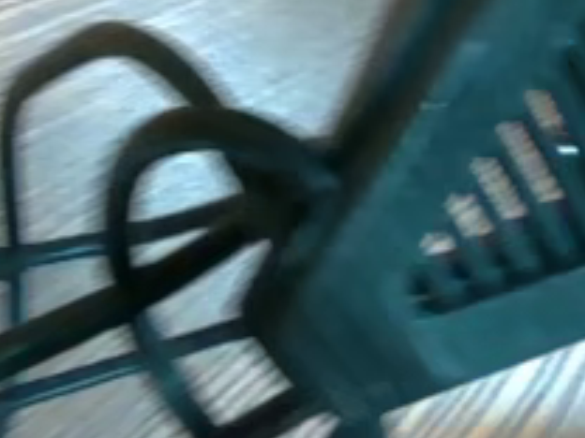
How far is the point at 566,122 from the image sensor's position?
0.105m

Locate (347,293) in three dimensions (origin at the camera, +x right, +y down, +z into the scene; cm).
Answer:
(0.6, 0.8, 9.8)

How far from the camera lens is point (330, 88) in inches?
14.20

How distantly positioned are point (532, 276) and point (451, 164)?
0.018 m

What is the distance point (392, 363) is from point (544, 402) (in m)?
0.347

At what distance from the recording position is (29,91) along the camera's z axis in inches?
10.68

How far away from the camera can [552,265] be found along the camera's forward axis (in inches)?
4.17

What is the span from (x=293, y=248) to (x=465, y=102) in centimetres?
2.5

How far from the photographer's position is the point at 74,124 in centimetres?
28.2

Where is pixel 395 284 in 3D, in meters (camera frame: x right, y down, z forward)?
(0.011, 0.007, 0.099)

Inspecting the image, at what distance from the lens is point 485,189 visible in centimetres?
10.3

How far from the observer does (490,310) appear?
0.102 metres

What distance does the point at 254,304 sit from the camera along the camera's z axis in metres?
0.103

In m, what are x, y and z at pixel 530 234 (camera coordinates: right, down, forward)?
(0.029, 0.002, 0.107)

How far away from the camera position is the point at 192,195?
30.9cm
